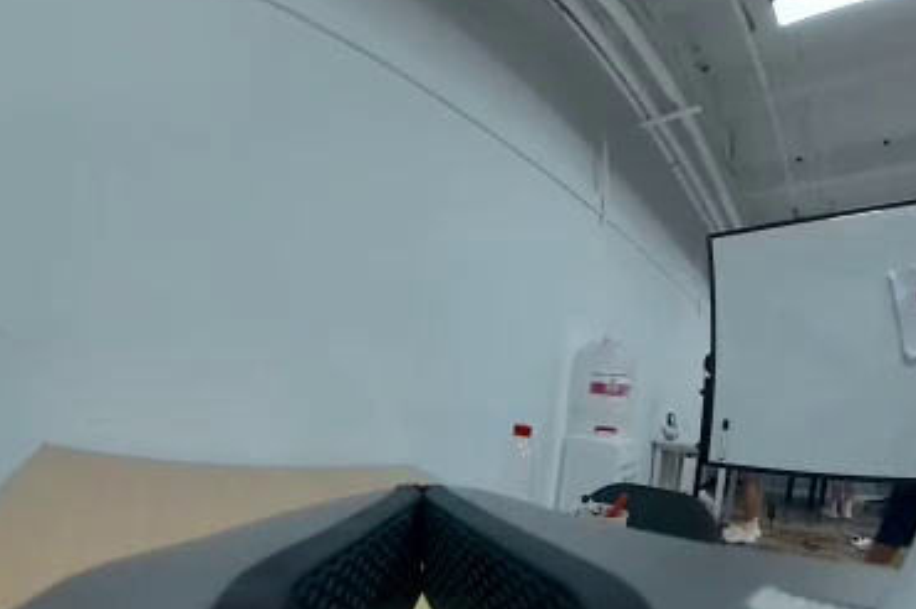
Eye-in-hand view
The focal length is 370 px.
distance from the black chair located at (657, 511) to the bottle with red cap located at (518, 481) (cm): 61.3
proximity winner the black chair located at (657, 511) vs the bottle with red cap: bottle with red cap
